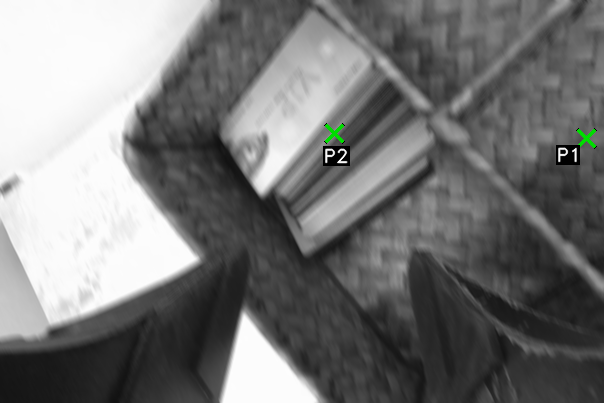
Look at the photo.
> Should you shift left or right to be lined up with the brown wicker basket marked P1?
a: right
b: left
a
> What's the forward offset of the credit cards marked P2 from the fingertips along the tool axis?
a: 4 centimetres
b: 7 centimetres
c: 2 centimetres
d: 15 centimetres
b
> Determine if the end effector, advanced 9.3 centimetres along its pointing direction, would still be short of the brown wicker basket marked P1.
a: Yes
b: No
b
